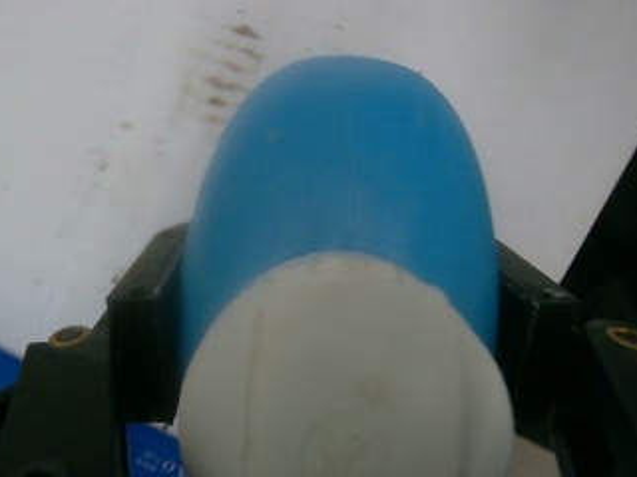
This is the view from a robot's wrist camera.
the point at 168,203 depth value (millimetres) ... 273
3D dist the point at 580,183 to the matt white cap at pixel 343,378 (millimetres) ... 269
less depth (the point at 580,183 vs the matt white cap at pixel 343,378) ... matt white cap at pixel 343,378
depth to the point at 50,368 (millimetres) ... 59
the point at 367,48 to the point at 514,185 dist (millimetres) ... 121
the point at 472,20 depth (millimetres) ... 260
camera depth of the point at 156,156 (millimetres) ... 269
